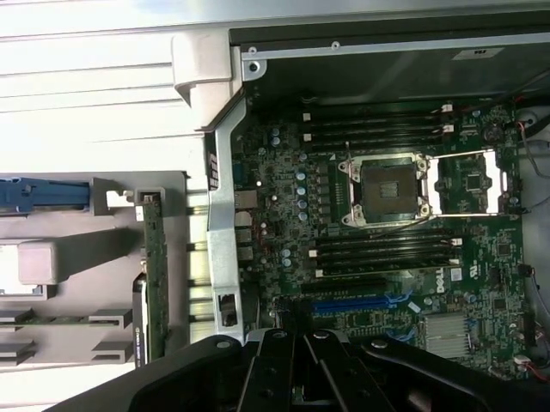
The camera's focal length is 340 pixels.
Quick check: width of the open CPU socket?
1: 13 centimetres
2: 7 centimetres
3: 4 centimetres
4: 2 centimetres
2
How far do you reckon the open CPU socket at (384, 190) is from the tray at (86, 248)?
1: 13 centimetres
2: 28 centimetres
2
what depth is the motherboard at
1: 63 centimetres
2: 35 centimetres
2
